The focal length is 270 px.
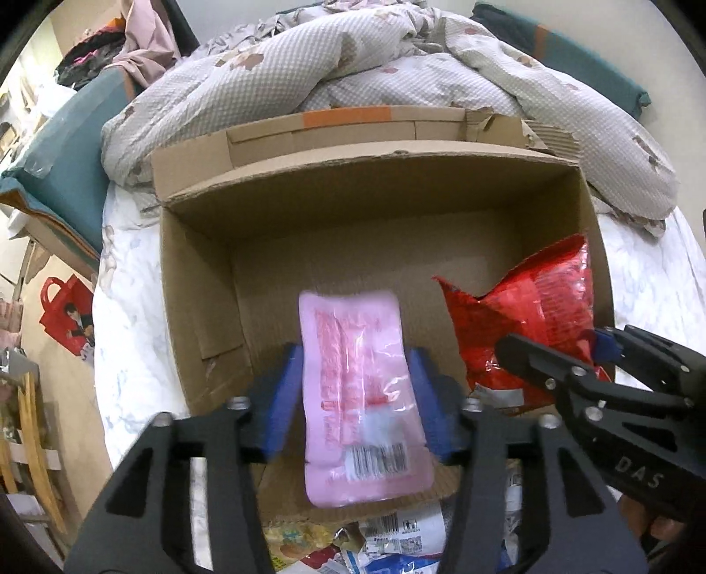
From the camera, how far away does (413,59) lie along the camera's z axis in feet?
1.166

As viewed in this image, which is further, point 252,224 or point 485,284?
point 485,284

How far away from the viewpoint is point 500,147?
0.491 ft

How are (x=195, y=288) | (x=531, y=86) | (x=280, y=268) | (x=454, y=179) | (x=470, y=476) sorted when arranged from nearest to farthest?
1. (x=470, y=476)
2. (x=195, y=288)
3. (x=454, y=179)
4. (x=280, y=268)
5. (x=531, y=86)

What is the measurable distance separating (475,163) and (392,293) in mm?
121

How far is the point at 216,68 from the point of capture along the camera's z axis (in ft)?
0.995

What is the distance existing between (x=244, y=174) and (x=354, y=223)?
11.3 cm

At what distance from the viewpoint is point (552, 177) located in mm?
160

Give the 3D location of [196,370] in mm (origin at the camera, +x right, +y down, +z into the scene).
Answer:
(-80, 44, 116)

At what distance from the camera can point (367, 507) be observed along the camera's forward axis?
4.41 inches

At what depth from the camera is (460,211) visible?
229 mm

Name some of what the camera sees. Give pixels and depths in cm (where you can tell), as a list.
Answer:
- open cardboard box [199,283]: 14.1 cm
- red bag [529,318]: 11.2 cm
- rumpled checked duvet [353,58]: 28.8 cm
- teal cushion [66,168]
- pink snack packet [360,389]

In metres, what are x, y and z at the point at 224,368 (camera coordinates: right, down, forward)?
(-0.083, 0.053, 0.152)

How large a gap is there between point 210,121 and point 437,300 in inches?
12.68

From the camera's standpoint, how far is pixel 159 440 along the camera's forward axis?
0.177 ft

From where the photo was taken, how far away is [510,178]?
0.529 feet

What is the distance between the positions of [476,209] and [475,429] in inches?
8.32

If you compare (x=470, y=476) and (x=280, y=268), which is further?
(x=280, y=268)
